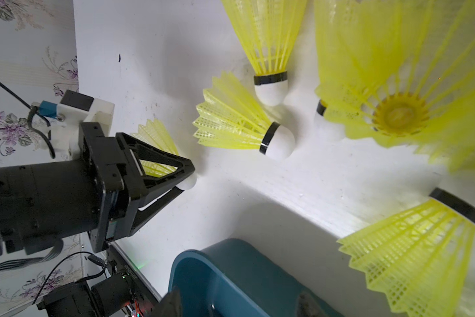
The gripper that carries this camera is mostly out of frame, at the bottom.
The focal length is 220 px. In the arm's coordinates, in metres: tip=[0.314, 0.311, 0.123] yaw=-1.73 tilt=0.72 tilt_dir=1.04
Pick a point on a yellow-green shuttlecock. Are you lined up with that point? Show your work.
Yellow-green shuttlecock: pixel (410, 252)
Going straight down, the gripper lands at: (320, 220)
Offset right in the image ≈ 0.057 m
Offset up in the image ≈ 0.009 m (measured in the arm's xy plane; from this camera angle, the point appears below the landing spot)
Image right, in the arm's axes = (cos(yaw), sin(yaw)) = (cos(-1.73), sin(-1.73)) = (-0.159, -0.987)
Image up, in the arm's axes = (-sin(yaw), cos(yaw)) = (0.987, -0.159)
Move = offset right × image right + offset up × image up = 0.057 × (-0.159, -0.987) + 0.009 × (0.987, -0.159) = (0.000, -0.058) m
Target = tip + move = (0.314, 0.311) + (0.000, -0.058) = (0.314, 0.253) m
Length of the move = √(0.000² + (-0.058)²) = 0.058 m
Lined up (within 0.02 m)? 0.058 ≥ 0.02, so no
